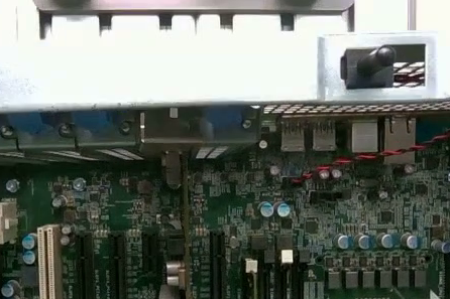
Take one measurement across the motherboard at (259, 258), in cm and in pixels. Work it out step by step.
Real size: about 27.3 cm
Endpoints: (3, 250), (444, 264)
Size in pixels = sqrt((444 - 3)^2 + (264 - 250)^2) = 441 px
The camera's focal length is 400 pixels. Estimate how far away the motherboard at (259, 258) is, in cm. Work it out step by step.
Depth = focal length * real size / size in pixels = 400 * 27.3 / 441 = 24.8 cm
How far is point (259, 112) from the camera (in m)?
0.13
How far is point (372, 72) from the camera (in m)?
0.09
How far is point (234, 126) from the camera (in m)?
0.13
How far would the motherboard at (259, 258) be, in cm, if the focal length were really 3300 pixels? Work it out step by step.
Depth = focal length * real size / size in pixels = 3300 * 27.3 / 441 = 204.3 cm
